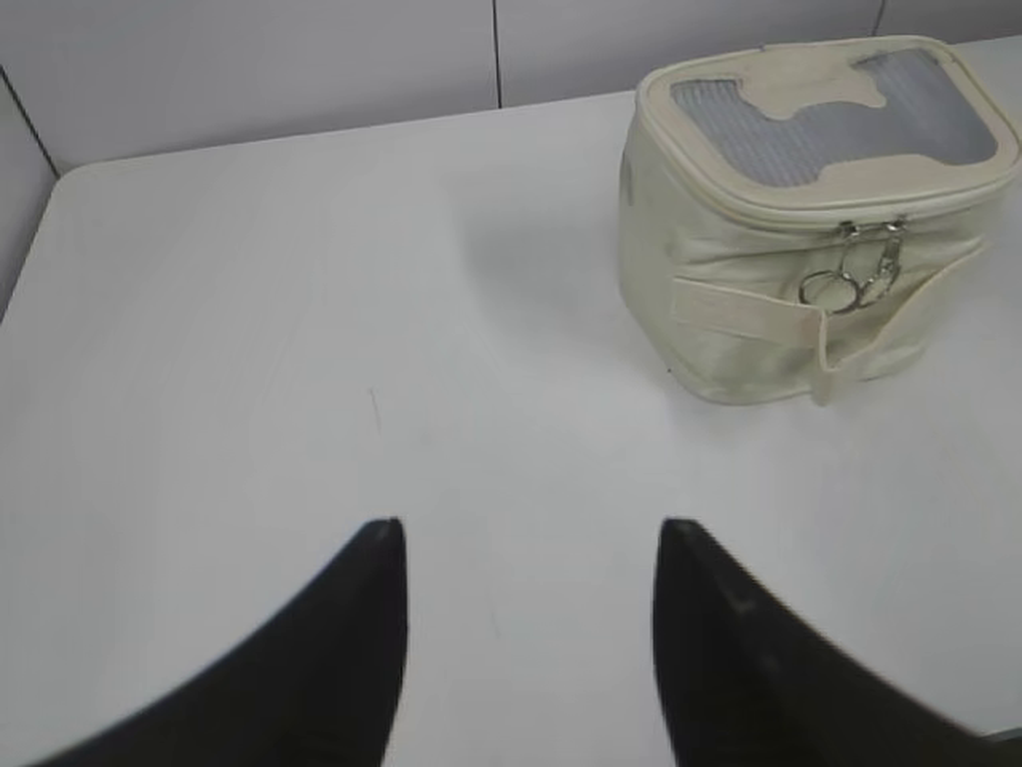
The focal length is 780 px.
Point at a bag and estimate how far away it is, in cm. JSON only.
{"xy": [815, 187], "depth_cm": 38.1}
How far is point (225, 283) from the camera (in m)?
0.57
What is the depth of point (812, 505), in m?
0.42
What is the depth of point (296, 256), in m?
0.59
